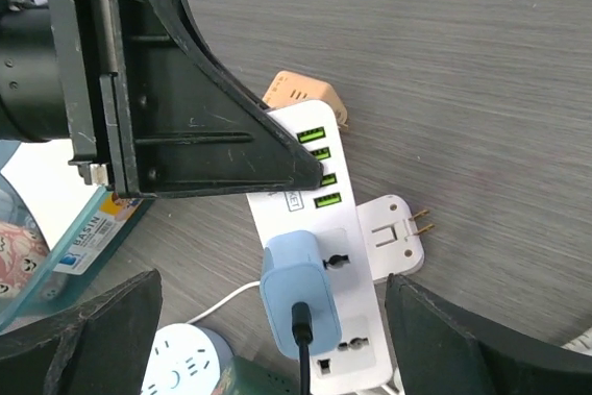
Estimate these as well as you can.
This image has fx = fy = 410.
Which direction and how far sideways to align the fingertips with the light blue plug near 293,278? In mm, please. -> 9 millimetres right.
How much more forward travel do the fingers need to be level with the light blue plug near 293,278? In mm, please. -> 7 millimetres.
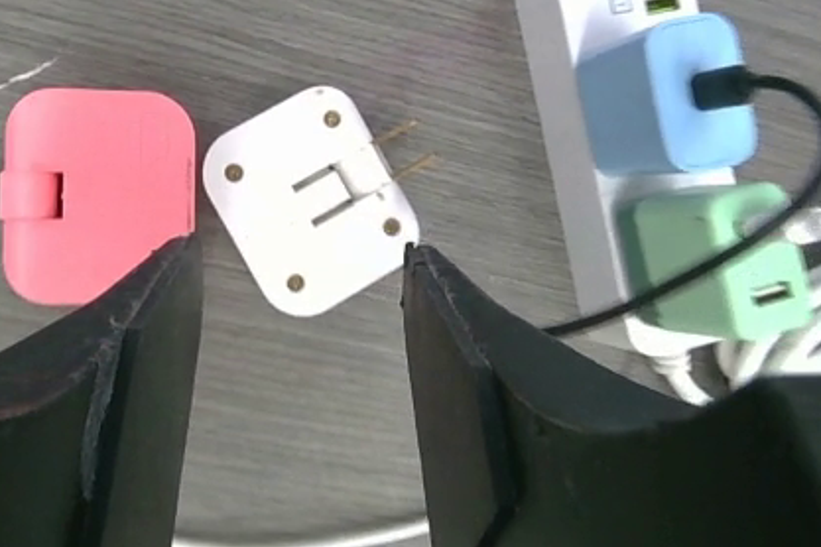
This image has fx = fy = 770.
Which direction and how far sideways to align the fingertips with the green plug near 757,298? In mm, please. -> 121 millimetres right.
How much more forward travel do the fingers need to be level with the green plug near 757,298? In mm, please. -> 24 millimetres.
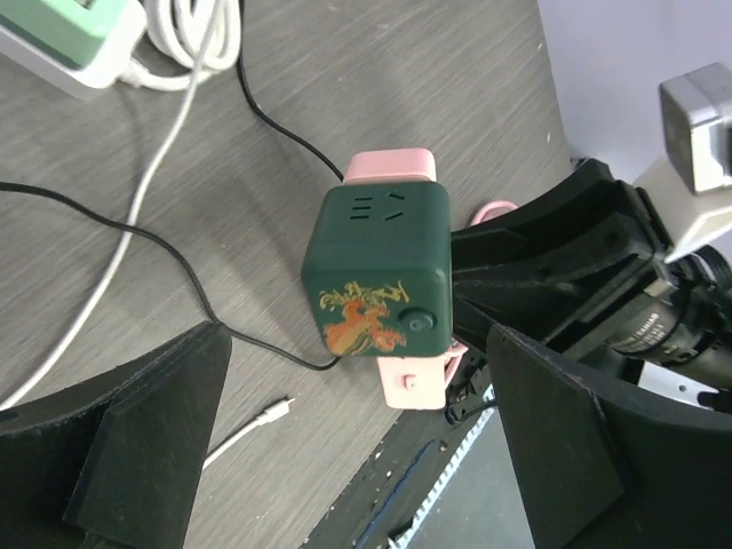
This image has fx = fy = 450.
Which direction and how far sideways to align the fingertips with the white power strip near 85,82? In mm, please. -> 121 millimetres left.
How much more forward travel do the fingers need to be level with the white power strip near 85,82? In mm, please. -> 113 millimetres.
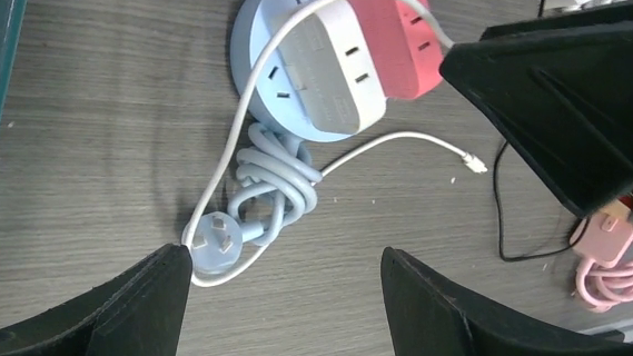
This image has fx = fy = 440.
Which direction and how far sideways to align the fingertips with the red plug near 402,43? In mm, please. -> 56 millimetres right.
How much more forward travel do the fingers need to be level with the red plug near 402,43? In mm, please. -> 107 millimetres.
